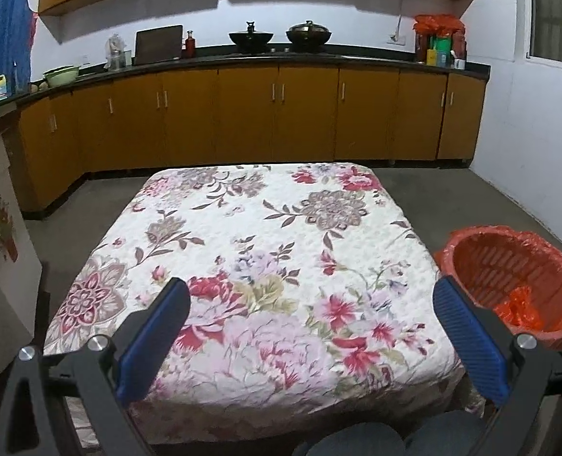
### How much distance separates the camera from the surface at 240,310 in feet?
About 1.2 ft

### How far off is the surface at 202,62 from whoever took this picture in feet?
About 5.2 ft

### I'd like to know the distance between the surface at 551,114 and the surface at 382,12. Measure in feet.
About 5.1 ft

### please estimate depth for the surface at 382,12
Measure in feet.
About 6.0 ft

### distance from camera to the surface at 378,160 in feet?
About 6.7 ft

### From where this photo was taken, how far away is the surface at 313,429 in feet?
About 1.0 ft

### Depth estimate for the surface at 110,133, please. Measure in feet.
About 5.8 ft

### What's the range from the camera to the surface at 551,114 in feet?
About 3.5 ft

